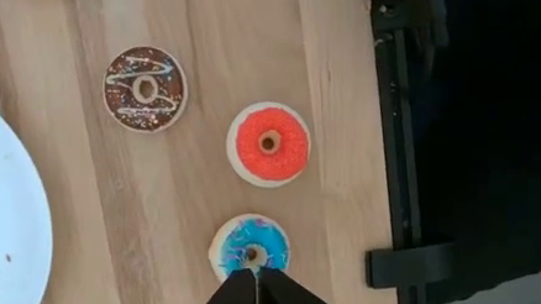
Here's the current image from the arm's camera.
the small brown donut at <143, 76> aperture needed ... 1.8 inches
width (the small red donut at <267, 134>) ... 1.9 inches
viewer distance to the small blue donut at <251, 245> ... 9.6 inches
